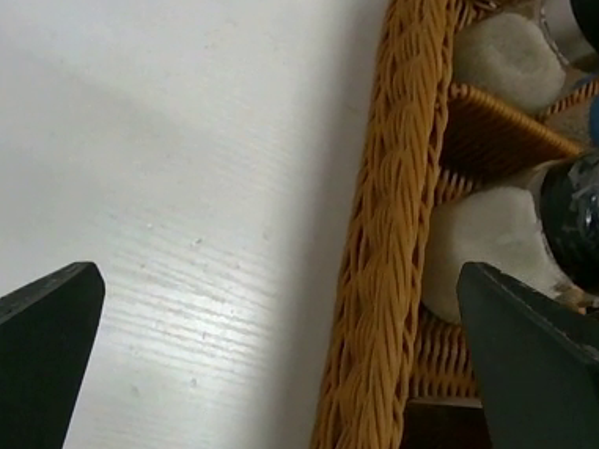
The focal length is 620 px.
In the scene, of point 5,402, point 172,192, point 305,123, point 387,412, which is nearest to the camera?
point 5,402

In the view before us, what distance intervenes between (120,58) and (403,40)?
14.5 cm

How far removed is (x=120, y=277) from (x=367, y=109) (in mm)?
161

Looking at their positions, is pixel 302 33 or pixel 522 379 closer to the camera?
pixel 522 379

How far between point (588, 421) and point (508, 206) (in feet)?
0.588

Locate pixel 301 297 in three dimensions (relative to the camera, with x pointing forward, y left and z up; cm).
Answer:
(28.9, -0.1, -3.4)

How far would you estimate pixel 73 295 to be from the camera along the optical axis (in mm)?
134

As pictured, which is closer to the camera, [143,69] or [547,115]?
[143,69]

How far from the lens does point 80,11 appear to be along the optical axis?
270 millimetres

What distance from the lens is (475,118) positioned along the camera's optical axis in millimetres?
297

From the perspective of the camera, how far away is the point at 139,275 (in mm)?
257

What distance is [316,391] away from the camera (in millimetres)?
282

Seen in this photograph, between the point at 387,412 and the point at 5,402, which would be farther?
the point at 387,412

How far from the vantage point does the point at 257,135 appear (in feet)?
0.976

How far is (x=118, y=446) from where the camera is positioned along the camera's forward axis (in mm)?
238

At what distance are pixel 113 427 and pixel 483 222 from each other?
17.4 cm

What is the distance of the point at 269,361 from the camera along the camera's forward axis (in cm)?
27.5

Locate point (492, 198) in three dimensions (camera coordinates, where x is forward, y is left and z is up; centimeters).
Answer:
(26.7, -8.4, 1.1)

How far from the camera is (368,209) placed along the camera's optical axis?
0.293 meters

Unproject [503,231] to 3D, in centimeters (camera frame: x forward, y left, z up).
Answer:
(25.3, -8.4, -0.3)

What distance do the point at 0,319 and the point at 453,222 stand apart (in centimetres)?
21.8

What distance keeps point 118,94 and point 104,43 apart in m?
0.025

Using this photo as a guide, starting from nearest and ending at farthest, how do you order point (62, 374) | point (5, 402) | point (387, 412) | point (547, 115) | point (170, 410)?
point (5, 402), point (62, 374), point (387, 412), point (170, 410), point (547, 115)
